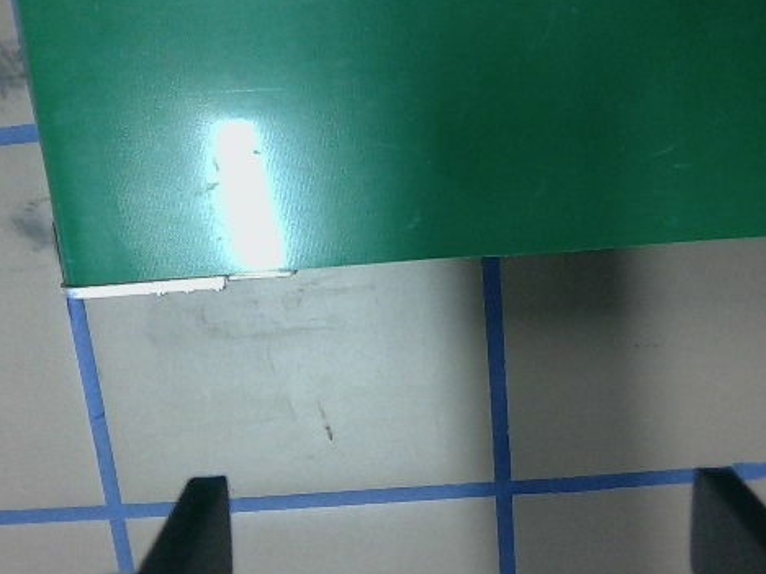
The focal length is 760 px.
Query: In the gripper's camera frame: up or down to point at the belt near column 522, row 85?
Result: up
Query: Side offset from my fingertips to the belt near column 522, row 85?
Result: right by 4.5 centimetres
Query: What distance is the belt near column 522, row 85 from the camera at?
Result: about 34.4 centimetres
